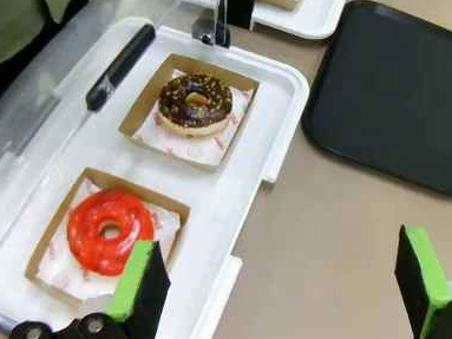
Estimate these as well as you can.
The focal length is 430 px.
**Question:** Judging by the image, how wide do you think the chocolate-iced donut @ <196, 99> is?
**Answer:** Probably around 9.0 cm.

